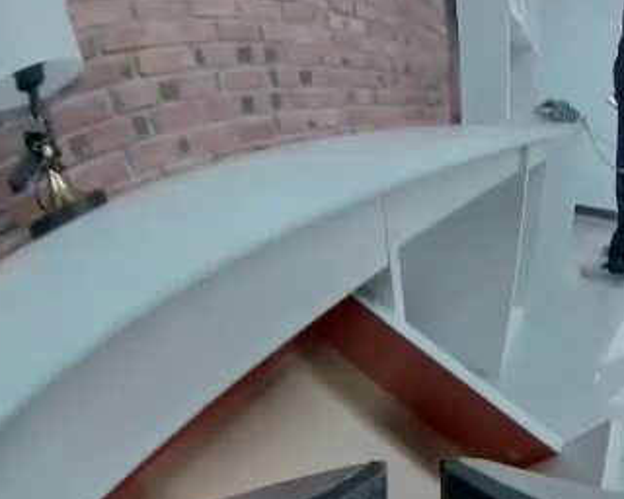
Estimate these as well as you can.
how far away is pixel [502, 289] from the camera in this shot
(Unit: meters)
roughly 0.673 m
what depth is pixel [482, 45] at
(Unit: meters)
roughly 1.176 m
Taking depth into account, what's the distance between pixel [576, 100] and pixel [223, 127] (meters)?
roughly 2.635 m
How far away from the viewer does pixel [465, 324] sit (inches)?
roughly 31.5 in
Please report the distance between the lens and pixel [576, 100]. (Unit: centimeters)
roughly 170.1 cm
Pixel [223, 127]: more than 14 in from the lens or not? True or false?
true
